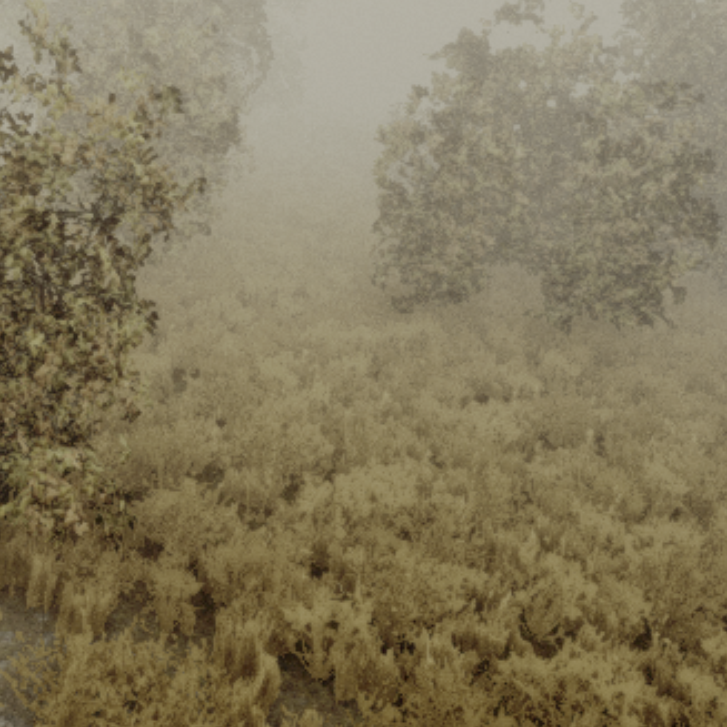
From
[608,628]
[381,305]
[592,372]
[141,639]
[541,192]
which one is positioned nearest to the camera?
[141,639]

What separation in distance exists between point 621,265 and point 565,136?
181 inches

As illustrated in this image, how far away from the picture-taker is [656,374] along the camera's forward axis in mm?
11934

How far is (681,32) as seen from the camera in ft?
46.8

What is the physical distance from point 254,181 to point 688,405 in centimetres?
1524

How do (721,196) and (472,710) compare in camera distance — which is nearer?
(472,710)

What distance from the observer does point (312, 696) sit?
5.18m

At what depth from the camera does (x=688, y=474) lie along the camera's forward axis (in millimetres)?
8568

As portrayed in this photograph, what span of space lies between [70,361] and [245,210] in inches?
503

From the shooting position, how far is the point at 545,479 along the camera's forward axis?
8093mm

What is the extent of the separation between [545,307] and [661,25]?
295 inches

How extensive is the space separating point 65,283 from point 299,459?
10.7 feet

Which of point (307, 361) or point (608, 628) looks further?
point (307, 361)

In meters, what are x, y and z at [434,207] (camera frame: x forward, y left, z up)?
(12.08, -1.12, 2.67)

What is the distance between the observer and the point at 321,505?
21.0ft

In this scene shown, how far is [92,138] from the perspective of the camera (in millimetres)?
4226

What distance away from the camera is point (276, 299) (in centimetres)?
1223

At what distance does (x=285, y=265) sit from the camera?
1384 cm

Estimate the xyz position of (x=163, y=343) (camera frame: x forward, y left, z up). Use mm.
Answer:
(9659, 2822, 297)

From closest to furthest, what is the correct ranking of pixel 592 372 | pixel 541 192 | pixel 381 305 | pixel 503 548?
pixel 503 548 < pixel 592 372 < pixel 381 305 < pixel 541 192

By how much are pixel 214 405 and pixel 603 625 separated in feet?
14.2

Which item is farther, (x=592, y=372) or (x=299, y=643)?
(x=592, y=372)

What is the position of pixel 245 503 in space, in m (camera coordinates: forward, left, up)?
(7.02, 1.18, -1.31)
